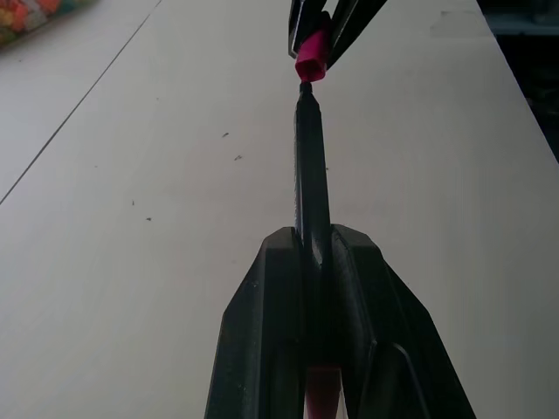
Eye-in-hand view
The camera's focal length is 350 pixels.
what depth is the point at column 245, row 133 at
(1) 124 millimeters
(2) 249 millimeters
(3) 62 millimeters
(2) 249 millimeters

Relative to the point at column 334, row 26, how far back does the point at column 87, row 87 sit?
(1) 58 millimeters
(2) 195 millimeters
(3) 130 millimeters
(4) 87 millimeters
(2) 195 millimeters

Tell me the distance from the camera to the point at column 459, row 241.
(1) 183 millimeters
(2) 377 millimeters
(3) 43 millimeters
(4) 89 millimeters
(1) 183 millimeters

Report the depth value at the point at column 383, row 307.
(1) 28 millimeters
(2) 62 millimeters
(2) 62 millimeters

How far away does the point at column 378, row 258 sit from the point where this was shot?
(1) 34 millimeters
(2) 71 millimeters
(2) 71 millimeters

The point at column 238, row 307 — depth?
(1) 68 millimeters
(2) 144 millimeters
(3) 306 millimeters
(1) 68 millimeters

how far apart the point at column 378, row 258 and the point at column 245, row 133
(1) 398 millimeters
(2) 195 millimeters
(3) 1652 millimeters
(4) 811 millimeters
(2) 195 millimeters

